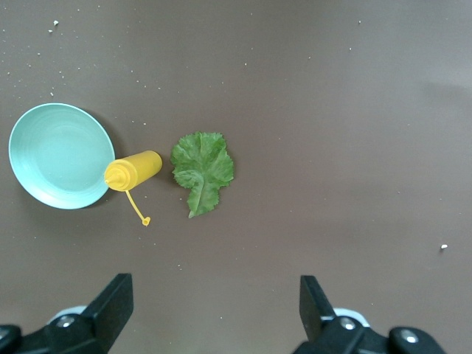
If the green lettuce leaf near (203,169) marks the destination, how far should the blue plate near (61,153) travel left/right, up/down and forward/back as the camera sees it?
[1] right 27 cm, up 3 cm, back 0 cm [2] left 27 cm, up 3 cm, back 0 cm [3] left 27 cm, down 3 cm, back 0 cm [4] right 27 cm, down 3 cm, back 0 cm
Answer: 4
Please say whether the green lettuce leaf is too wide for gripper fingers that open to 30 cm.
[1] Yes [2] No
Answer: 2
